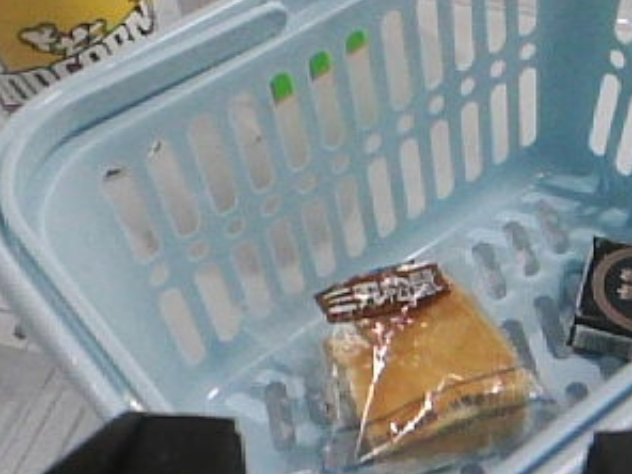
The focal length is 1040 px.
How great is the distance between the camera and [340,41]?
16.99 inches

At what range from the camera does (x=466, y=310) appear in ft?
1.52

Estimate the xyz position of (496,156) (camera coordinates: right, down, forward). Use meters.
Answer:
(0.095, -0.042, 0.548)

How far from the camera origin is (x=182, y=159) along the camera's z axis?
0.42 meters

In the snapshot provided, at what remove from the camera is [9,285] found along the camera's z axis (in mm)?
334

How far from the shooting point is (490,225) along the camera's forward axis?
55.1 cm

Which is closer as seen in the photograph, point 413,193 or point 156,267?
point 156,267

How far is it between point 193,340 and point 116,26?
16.4cm

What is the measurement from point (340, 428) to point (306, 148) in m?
0.13

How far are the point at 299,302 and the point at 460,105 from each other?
0.406 feet

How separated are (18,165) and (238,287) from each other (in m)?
0.15

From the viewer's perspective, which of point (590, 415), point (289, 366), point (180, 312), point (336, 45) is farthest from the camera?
point (289, 366)

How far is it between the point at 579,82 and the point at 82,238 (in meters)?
0.26

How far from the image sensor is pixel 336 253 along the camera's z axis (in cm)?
51.3

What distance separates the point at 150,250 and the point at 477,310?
14.4 cm

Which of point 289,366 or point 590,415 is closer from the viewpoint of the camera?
point 590,415

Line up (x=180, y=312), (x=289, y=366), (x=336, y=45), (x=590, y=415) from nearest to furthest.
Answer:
1. (x=590, y=415)
2. (x=336, y=45)
3. (x=180, y=312)
4. (x=289, y=366)

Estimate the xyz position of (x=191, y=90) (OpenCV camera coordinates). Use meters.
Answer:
(-0.047, -0.055, 0.402)

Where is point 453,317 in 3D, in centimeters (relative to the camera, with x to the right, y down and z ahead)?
(6.1, 3.5, 45.9)

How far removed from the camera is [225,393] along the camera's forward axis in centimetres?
50.7

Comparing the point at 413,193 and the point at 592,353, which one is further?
the point at 413,193

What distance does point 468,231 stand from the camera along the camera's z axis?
54.9 centimetres

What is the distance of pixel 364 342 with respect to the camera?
17.65 inches
